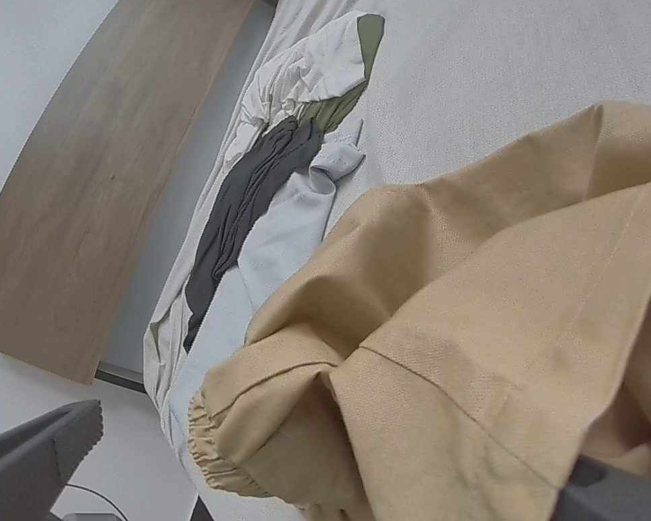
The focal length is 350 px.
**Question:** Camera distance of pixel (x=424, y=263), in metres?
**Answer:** 0.174

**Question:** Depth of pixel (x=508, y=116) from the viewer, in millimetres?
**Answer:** 213

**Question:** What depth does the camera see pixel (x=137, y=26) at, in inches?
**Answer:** 31.7

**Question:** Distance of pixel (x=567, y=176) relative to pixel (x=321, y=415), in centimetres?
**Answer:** 13.3

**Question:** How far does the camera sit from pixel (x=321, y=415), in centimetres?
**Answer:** 12.8

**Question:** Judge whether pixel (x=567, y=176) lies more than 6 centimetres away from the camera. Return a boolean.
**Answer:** true

